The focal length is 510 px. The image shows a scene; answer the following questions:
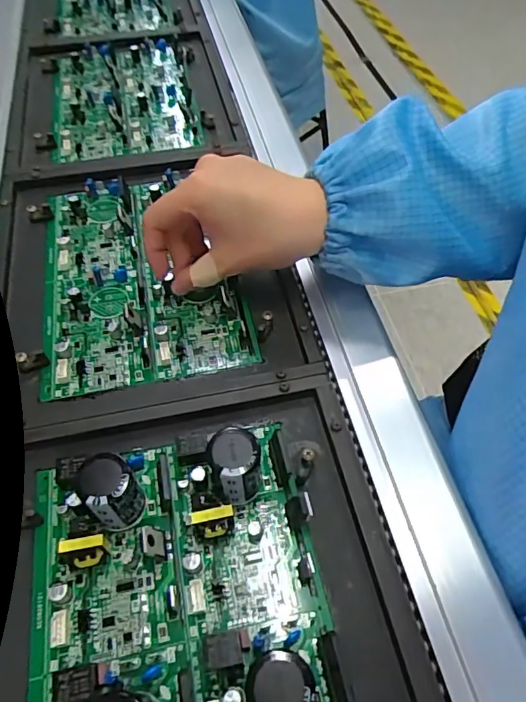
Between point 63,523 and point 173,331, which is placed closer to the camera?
point 63,523

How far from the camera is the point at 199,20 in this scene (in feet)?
2.14

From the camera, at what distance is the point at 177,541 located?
28.7 centimetres

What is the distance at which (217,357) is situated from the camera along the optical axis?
1.185 feet

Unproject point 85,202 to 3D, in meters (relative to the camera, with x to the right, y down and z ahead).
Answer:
(-0.161, -0.135, 0.458)

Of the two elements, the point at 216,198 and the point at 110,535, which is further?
the point at 216,198

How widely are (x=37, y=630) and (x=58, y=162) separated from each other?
41.6cm

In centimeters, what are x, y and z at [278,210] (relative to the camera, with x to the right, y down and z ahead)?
(1.0, -8.9, 32.3)

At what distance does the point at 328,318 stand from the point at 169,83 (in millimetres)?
367

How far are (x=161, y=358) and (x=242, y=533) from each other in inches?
5.35

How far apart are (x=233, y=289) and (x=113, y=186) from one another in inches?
6.63

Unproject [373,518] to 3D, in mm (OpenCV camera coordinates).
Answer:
(65, 99, 298)

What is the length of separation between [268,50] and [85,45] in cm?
73.9

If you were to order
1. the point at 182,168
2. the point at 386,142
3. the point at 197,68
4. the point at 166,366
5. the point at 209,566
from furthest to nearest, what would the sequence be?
1. the point at 197,68
2. the point at 182,168
3. the point at 166,366
4. the point at 386,142
5. the point at 209,566

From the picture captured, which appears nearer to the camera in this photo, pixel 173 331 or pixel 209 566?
pixel 209 566

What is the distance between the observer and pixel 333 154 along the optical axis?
13.33 inches

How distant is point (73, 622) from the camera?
263mm

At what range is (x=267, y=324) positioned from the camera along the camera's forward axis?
36.7 centimetres

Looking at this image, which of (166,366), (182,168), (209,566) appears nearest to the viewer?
(209,566)

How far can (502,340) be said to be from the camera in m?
0.29

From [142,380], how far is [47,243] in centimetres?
17.5

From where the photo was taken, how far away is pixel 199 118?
522 mm

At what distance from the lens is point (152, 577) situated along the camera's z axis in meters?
0.28
